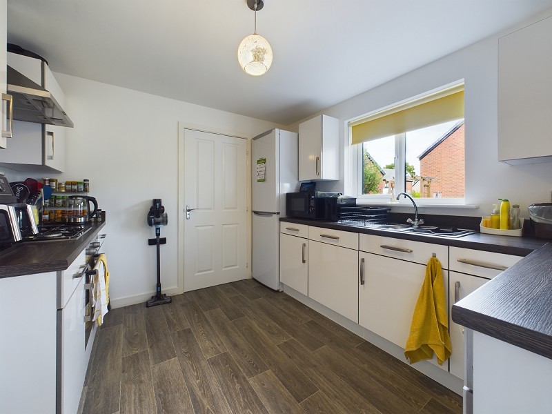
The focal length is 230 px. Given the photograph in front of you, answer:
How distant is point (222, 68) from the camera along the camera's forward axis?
2.11m

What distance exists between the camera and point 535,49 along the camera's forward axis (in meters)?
1.22

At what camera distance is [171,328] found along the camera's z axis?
6.67 ft

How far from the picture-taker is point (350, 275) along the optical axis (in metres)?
1.92

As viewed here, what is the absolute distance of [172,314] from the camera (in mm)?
2289

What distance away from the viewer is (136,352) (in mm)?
1726

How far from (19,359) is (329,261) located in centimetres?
194

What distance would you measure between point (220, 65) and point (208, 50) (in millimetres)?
203

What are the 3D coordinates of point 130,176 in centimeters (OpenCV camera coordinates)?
(-160, -33, 248)

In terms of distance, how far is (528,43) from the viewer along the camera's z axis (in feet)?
4.07

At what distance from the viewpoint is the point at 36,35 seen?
65.7 inches

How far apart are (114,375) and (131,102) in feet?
8.30

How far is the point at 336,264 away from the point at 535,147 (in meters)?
1.46

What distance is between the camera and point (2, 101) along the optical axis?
1125 millimetres

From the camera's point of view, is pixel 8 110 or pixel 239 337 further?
pixel 239 337

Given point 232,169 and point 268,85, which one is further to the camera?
point 232,169

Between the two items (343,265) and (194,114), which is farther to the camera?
(194,114)

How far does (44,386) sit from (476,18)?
304cm

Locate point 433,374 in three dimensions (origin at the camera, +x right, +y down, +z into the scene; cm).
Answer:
(103, 109, 147)

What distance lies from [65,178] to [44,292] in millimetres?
1820

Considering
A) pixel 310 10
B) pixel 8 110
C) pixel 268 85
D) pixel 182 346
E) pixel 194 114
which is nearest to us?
pixel 8 110

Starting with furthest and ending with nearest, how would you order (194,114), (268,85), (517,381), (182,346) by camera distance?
(194,114)
(268,85)
(182,346)
(517,381)

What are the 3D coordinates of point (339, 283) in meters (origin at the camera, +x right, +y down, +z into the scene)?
(0.57, 0.68, 2.02)
